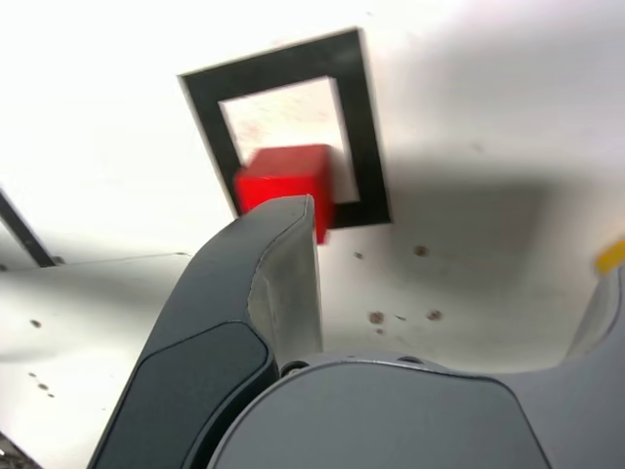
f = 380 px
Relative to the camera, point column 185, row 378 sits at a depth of 7 cm.
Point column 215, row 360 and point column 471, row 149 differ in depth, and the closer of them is point column 215, row 360.
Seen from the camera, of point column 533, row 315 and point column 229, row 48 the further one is point column 533, row 315.
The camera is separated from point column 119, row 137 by 23 cm.
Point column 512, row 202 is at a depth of 21 cm.
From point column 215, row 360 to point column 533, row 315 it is 24 cm.
